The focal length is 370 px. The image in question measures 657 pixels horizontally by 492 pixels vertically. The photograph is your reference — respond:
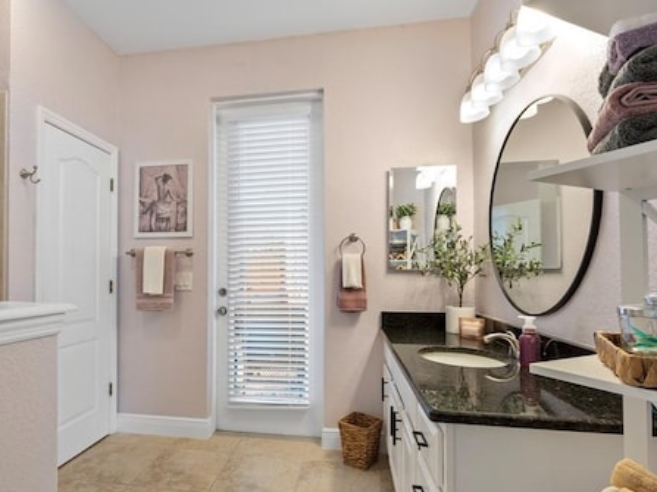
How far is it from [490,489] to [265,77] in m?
2.58

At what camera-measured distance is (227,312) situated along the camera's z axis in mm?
2610

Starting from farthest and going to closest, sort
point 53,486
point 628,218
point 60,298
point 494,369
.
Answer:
point 60,298
point 494,369
point 53,486
point 628,218

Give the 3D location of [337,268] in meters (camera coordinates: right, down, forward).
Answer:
(0.03, 0.16, 2.50)

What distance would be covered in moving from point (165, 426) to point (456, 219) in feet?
8.03

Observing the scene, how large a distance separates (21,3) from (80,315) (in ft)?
5.79

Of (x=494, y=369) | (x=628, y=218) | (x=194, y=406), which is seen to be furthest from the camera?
(x=194, y=406)

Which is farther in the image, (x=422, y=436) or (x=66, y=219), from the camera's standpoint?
(x=66, y=219)

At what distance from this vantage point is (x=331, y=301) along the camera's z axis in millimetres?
2487

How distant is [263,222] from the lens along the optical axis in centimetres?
264

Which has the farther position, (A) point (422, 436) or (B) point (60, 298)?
(B) point (60, 298)

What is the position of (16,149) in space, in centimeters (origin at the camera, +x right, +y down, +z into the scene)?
(-165, -51, 175)

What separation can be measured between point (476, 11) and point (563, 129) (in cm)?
136

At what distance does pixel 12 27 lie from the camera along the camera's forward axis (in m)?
1.75

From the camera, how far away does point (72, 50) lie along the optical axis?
2.18 metres

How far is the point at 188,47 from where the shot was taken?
2625mm

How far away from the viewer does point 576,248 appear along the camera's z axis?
1.46 meters

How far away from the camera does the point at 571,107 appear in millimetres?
1523

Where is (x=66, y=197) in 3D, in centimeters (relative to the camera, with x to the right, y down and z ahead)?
(-162, -30, 207)

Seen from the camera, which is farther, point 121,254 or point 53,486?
point 121,254

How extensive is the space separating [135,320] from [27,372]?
174 centimetres

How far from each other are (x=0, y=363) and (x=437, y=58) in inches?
109

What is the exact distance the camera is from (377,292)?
8.16ft
